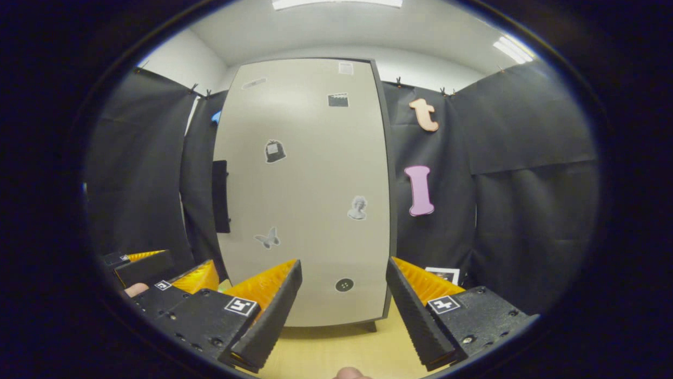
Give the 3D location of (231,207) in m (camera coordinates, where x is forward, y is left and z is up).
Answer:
(0.285, 0.197, -0.037)

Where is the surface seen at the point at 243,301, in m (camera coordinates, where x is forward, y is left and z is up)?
(0.066, 0.051, -0.068)

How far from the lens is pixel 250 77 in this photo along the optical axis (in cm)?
30.9

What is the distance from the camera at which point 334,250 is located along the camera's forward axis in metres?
0.31

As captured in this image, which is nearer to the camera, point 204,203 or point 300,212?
point 300,212

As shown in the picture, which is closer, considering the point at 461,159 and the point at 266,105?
the point at 266,105

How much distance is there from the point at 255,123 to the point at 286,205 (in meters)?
0.20

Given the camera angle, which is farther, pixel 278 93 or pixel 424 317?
pixel 278 93

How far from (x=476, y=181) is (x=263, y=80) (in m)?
1.22

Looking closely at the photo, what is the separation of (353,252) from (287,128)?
300 millimetres

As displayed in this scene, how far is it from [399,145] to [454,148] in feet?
1.28

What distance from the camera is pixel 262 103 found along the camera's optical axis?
1.011ft

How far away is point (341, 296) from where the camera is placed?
0.30 m

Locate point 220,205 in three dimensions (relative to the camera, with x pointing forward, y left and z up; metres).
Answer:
(0.278, 0.219, -0.032)

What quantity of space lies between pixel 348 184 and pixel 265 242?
19.9 cm

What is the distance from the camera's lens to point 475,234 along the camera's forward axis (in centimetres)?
83.8

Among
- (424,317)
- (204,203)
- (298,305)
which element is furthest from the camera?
(204,203)

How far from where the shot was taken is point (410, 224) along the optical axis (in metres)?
0.88

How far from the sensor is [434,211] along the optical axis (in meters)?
0.88

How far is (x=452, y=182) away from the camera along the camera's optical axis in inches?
35.20

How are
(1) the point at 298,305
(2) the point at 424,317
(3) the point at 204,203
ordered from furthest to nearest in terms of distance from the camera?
(3) the point at 204,203, (1) the point at 298,305, (2) the point at 424,317

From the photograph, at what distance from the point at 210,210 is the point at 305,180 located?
883 millimetres

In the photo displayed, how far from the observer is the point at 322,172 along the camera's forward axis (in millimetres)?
319
